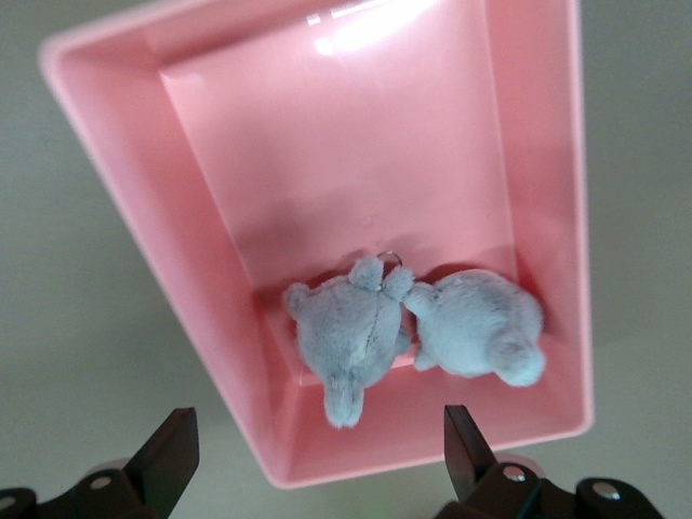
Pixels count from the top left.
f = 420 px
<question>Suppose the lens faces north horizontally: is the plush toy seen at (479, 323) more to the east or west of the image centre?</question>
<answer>East.</answer>
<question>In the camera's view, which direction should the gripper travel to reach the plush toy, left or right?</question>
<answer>Right.</answer>
